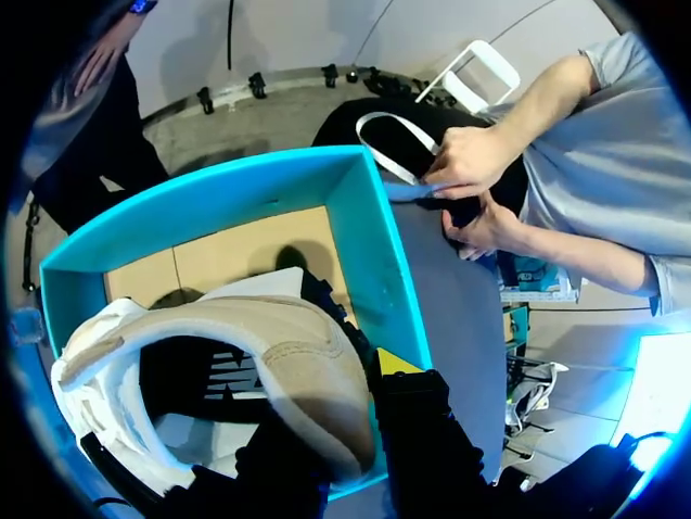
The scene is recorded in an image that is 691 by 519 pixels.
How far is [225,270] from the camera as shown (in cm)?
25.0

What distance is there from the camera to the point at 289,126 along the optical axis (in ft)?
3.65

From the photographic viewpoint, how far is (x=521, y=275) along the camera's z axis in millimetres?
993

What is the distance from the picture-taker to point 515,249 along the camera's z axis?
257mm

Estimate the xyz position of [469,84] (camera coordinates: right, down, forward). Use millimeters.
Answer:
(978, -1462, 1253)

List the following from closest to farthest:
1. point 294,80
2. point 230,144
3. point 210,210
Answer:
point 210,210 → point 230,144 → point 294,80

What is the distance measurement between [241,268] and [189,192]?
0.13 meters

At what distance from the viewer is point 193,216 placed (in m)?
0.18

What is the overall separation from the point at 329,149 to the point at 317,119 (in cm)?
126.3

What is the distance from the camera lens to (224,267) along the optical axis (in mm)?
250

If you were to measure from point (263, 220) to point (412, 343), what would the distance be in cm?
22.0

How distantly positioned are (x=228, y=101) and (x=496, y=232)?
4.994 feet

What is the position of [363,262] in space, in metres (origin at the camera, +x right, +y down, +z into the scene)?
(0.018, 0.003, 0.228)

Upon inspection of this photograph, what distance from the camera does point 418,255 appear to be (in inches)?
13.39

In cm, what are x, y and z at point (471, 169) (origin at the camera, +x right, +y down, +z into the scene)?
(14.8, -10.9, 22.8)

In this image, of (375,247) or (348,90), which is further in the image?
(348,90)

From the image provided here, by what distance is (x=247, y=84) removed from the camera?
103.5cm

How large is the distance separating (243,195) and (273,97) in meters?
1.38

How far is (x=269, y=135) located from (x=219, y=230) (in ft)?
3.53

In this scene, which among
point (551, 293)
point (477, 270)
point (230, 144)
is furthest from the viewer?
point (230, 144)

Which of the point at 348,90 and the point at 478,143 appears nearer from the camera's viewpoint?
the point at 478,143

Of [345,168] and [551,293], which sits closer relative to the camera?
[345,168]

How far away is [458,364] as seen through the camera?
345 millimetres
